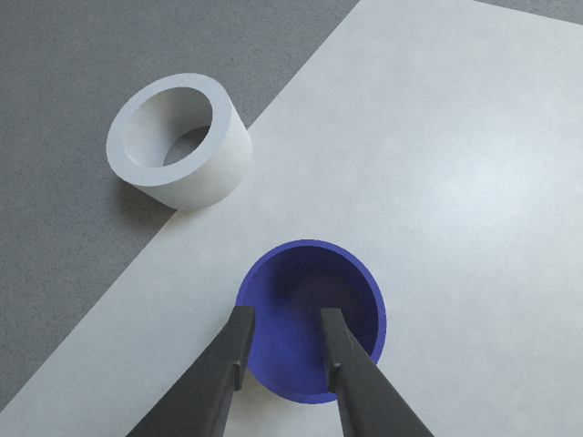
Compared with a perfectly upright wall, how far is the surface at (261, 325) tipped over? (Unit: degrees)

2

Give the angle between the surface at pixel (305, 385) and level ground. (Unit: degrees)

89

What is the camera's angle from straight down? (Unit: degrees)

22

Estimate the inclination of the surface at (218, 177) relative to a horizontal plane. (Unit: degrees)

90

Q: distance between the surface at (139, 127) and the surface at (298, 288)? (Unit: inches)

7.4

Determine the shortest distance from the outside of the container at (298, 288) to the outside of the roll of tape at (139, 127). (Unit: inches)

3.4

